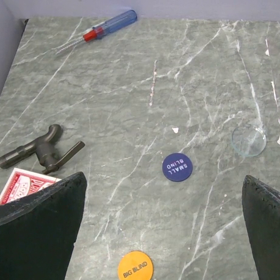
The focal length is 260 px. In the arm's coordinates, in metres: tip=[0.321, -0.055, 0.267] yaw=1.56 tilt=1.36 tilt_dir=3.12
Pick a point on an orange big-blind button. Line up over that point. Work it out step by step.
Orange big-blind button: pixel (135, 270)
Going straight down, the gripper lands at: (166, 241)
Gap right in the image ≈ -0.041 m
Gap up in the image ≈ -0.037 m
Image right, in the arm's axes = (cos(yaw), sin(yaw)) = (cos(1.56), sin(1.56)) = (0.011, 1.000)
Image up, in the arm's axes = (-sin(yaw), cos(yaw)) = (-1.000, 0.011)
Move = gap right × image right + gap up × image up = -0.041 × (0.011, 1.000) + (-0.037) × (-1.000, 0.011) = (0.037, -0.041) m
Goal = tip + move = (0.321, -0.055) + (0.037, -0.041) = (0.358, -0.096) m
Distance to move = √(0.037² + (-0.041)²) = 0.055 m
Lined up to begin with (within 0.02 m)? 0.055 ≥ 0.02, so no
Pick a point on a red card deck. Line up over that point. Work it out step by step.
Red card deck: pixel (26, 186)
Going straight down, the gripper lands at: (166, 241)
Gap right in the image ≈ -0.212 m
Gap up in the image ≈ 0.074 m
Image right, in the arm's axes = (cos(yaw), sin(yaw)) = (cos(1.56), sin(1.56)) = (0.011, 1.000)
Image up, in the arm's axes = (-sin(yaw), cos(yaw)) = (-1.000, 0.011)
Move = gap right × image right + gap up × image up = -0.212 × (0.011, 1.000) + 0.074 × (-1.000, 0.011) = (-0.076, -0.211) m
Goal = tip + move = (0.321, -0.055) + (-0.076, -0.211) = (0.245, -0.266) m
Distance to move = √((-0.076)² + (-0.211)²) = 0.224 m
Lined up to begin with (within 0.02 m)? 0.224 ≥ 0.02, so no
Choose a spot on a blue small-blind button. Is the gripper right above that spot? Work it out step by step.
Blue small-blind button: pixel (177, 167)
Going straight down, the gripper lands at: (166, 241)
Gap right in the image ≈ 0.016 m
Gap up in the image ≈ 0.112 m
Image right, in the arm's axes = (cos(yaw), sin(yaw)) = (cos(1.56), sin(1.56)) = (0.011, 1.000)
Image up, in the arm's axes = (-sin(yaw), cos(yaw)) = (-1.000, 0.011)
Move = gap right × image right + gap up × image up = 0.016 × (0.011, 1.000) + 0.112 × (-1.000, 0.011) = (-0.112, 0.017) m
Goal = tip + move = (0.321, -0.055) + (-0.112, 0.017) = (0.209, -0.038) m
Distance to move = √((-0.112)² + 0.017²) = 0.113 m
Lined up (within 0.02 m)? 0.113 ≥ 0.02, so no
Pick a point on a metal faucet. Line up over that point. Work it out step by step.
Metal faucet: pixel (41, 149)
Going straight down, the gripper lands at: (166, 241)
Gap right in the image ≈ -0.195 m
Gap up in the image ≈ 0.130 m
Image right, in the arm's axes = (cos(yaw), sin(yaw)) = (cos(1.56), sin(1.56)) = (0.011, 1.000)
Image up, in the arm's axes = (-sin(yaw), cos(yaw)) = (-1.000, 0.011)
Move = gap right × image right + gap up × image up = -0.195 × (0.011, 1.000) + 0.130 × (-1.000, 0.011) = (-0.132, -0.194) m
Goal = tip + move = (0.321, -0.055) + (-0.132, -0.194) = (0.189, -0.249) m
Distance to move = √((-0.132)² + (-0.194)²) = 0.235 m
Lined up to begin with (within 0.02 m)? 0.235 ≥ 0.02, so no
